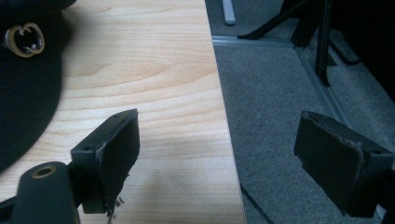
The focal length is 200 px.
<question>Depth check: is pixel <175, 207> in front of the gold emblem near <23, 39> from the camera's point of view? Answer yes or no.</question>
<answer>Yes.</answer>
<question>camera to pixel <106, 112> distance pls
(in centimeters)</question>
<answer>Along the camera's viewing axis, pixel <106, 112> is 13.7 centimeters out.</answer>
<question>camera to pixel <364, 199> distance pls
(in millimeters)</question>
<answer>Along the camera's viewing axis, pixel <364, 199> is 64 millimeters out.</answer>
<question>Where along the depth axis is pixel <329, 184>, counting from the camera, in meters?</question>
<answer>The range from the camera to pixel <329, 184> is 0.076 meters.</answer>
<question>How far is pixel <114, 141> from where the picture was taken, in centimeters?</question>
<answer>In this image, the depth of pixel <114, 141> is roughly 7.2 centimeters.</answer>
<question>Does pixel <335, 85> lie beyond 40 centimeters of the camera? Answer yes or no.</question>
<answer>Yes.</answer>
